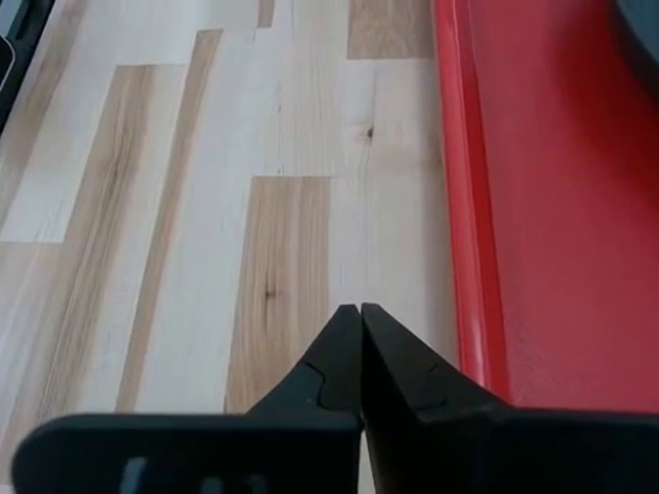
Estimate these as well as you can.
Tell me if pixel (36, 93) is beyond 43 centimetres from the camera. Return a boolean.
False
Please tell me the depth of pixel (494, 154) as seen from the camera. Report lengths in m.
0.205 metres.
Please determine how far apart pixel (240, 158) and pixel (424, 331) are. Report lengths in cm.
11.5 centimetres.
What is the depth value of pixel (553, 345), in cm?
17.0 centimetres.
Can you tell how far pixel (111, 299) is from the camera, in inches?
7.3 inches.
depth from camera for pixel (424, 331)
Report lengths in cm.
17.4 centimetres.
